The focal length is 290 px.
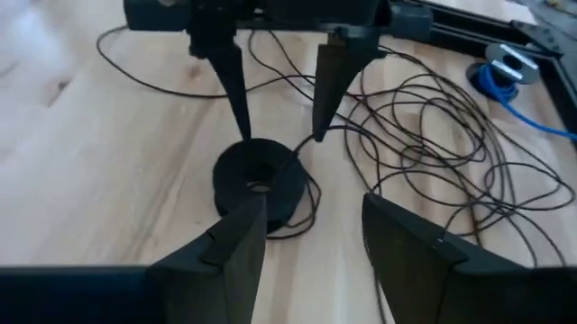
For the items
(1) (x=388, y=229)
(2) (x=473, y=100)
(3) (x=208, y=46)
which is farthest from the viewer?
(2) (x=473, y=100)

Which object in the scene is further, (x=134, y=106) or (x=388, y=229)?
(x=134, y=106)

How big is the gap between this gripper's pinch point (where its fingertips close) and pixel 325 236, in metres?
0.130

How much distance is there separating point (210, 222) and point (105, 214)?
0.077m

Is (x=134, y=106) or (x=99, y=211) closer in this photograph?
(x=99, y=211)

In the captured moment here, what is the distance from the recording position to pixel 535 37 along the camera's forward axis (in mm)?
400

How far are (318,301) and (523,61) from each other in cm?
36.9

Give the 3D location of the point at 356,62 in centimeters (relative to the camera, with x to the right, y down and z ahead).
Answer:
(4.5, -6.3, 18.8)

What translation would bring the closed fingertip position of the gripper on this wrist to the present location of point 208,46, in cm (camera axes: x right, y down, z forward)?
(-5.5, -8.2, 5.4)

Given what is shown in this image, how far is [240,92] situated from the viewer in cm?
18.8

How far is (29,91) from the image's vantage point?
0.256 m

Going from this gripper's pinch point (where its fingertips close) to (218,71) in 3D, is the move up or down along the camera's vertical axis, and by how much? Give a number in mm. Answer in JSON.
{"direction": "up", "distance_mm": 71}

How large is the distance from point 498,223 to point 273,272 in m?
0.209

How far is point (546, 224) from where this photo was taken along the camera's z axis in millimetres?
268

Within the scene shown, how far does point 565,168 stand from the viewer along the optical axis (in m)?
0.309

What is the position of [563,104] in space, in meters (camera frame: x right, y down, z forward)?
(0.340, -0.067, 0.353)

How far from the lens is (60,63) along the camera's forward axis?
0.277 metres

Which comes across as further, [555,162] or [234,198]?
[555,162]

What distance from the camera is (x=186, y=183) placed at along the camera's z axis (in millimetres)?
235

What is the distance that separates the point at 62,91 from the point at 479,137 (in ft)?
1.362

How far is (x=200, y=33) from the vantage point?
0.526 ft

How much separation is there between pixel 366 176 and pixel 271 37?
20.4cm

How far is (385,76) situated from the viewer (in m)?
0.343

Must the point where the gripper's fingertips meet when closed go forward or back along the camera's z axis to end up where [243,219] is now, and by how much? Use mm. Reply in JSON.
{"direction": "back", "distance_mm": 29}

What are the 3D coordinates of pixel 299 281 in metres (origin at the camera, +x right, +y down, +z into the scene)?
(0.009, 0.089, 0.209)

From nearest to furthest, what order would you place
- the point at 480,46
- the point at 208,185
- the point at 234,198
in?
the point at 234,198 → the point at 208,185 → the point at 480,46

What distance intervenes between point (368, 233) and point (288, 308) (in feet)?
0.427
